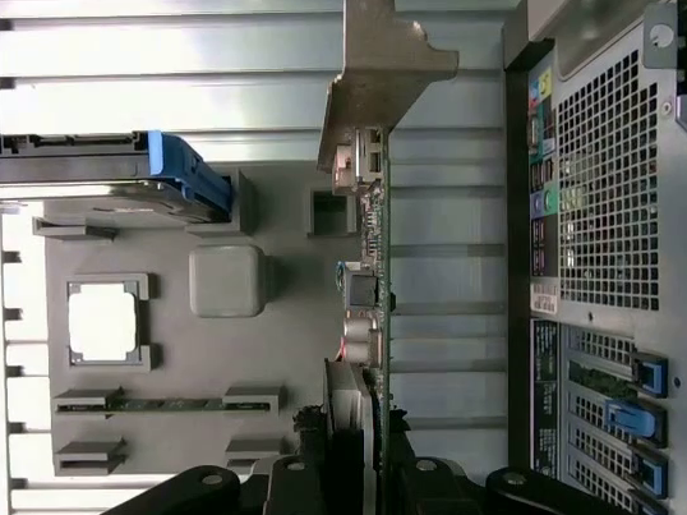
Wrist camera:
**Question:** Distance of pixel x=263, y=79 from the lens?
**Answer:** 0.347 m

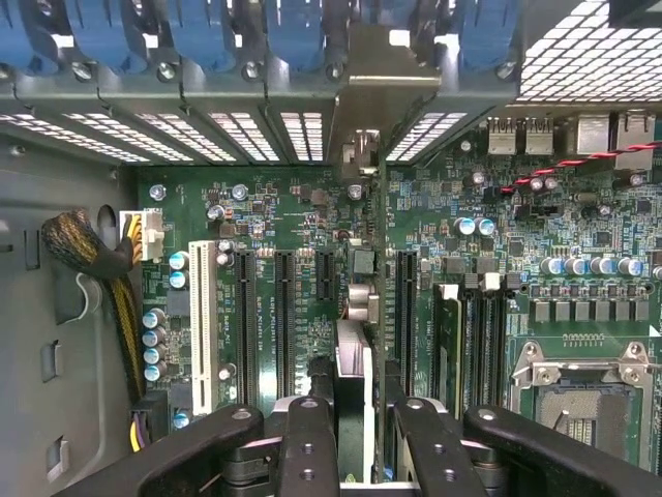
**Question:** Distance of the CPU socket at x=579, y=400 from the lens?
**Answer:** 0.213 m

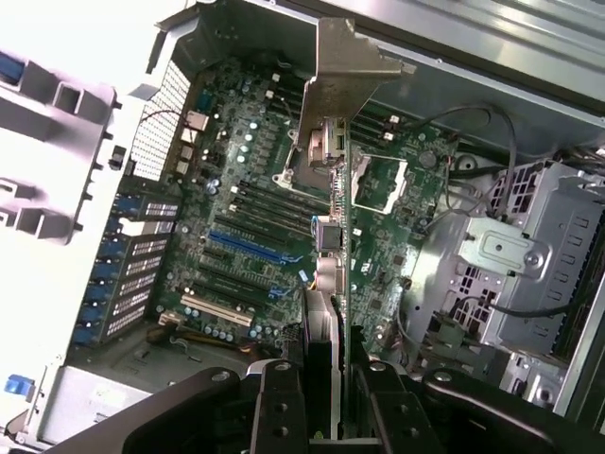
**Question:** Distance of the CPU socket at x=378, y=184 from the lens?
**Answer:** 0.441 m

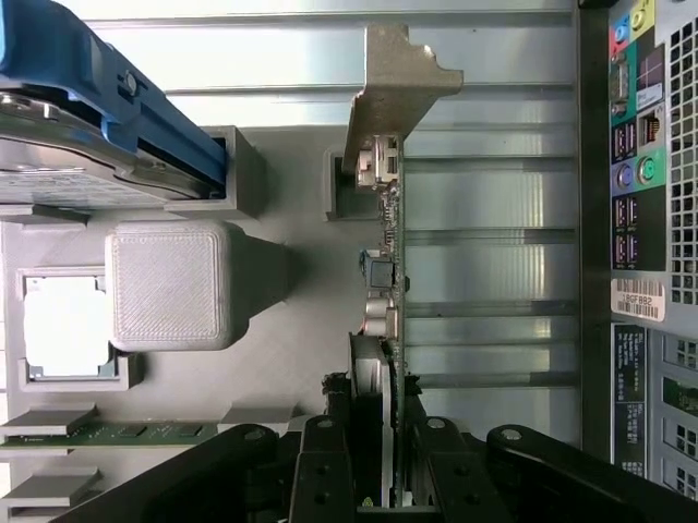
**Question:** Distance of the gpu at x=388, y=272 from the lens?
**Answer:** 0.156 m

